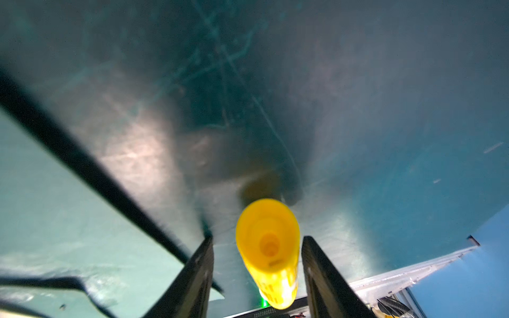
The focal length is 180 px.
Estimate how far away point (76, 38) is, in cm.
3.6
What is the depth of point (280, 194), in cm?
8.7
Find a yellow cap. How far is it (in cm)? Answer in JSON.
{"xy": [267, 233], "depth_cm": 7.5}
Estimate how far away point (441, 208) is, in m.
0.147
